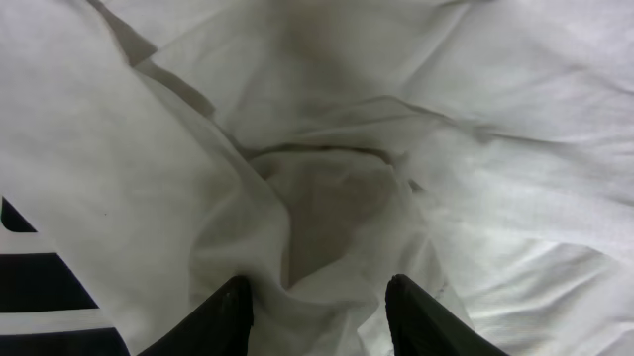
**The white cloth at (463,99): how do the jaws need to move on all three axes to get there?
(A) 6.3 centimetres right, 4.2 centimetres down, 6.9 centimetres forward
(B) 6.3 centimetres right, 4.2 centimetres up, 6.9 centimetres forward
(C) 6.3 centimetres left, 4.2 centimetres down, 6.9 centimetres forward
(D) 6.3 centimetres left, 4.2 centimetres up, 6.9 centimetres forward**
(B)

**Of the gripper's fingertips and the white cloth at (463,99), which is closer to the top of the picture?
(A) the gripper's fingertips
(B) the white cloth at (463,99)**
(B)

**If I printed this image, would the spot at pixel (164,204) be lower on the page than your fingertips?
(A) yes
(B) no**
(B)

